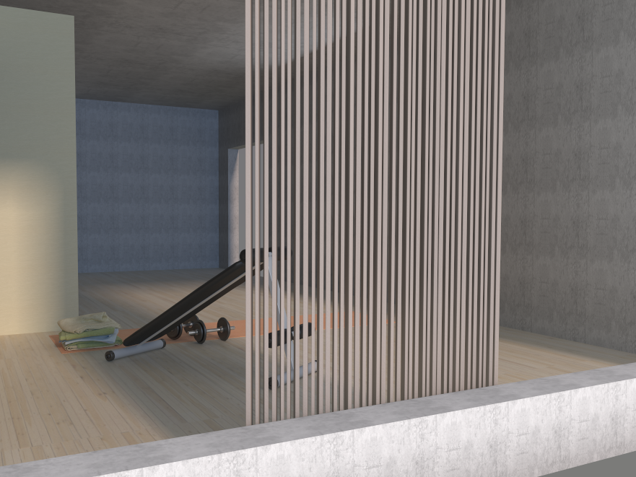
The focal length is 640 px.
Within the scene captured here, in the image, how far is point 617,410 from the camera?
8.69 feet

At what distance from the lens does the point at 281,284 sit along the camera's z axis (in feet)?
6.90

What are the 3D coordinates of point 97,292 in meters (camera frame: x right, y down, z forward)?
(-2.64, 0.65, 7.60)

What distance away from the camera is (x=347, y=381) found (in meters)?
2.25

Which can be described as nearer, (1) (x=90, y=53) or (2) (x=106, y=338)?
(2) (x=106, y=338)

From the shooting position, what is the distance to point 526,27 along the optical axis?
5.19 metres

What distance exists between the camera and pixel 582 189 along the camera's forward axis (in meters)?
4.75

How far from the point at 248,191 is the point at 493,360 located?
1268 mm

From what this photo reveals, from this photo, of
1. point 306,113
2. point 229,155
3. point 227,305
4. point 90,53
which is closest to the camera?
point 306,113

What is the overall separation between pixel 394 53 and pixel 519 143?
3.27 metres

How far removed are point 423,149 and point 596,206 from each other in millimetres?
2761

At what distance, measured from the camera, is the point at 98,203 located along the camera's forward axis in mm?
10256

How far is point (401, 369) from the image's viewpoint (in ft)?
7.95

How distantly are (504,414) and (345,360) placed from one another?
62 centimetres

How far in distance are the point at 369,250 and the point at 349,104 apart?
1.68ft

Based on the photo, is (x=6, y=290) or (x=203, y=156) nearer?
(x=6, y=290)

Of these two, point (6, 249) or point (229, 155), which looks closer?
point (6, 249)

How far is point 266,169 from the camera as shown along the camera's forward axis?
2061mm

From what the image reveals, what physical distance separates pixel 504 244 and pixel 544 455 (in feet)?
10.3

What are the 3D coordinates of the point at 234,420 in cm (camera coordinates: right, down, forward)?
(-38, 83, 290)

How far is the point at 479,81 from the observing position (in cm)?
249

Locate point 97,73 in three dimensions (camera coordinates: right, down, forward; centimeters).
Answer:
(-285, -214, 825)

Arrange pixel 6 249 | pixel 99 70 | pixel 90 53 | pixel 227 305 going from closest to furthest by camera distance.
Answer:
pixel 6 249, pixel 227 305, pixel 90 53, pixel 99 70
